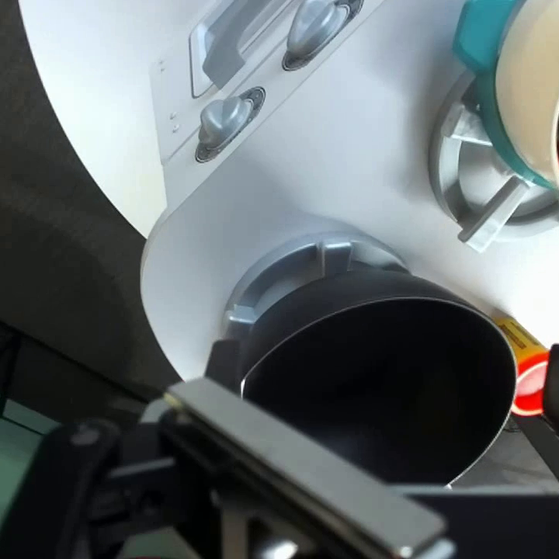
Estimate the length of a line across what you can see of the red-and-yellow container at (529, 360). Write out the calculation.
Actual size ≈ 6.5 cm
Edges: (518, 323), (537, 415)
Apparent size = √((537 - 518)² + (415 - 323)²) = 94 px
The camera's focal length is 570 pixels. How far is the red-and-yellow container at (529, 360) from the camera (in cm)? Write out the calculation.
Distance from the camera = focal length × actual size / apparent size = 570 × 6.5 / 94 = 39.4 cm
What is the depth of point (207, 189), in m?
0.31
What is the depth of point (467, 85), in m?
0.30
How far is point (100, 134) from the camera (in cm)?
70.8
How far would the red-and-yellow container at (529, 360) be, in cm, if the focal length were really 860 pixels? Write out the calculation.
Distance from the camera = focal length × actual size / apparent size = 860 × 6.5 / 94 = 59.5 cm
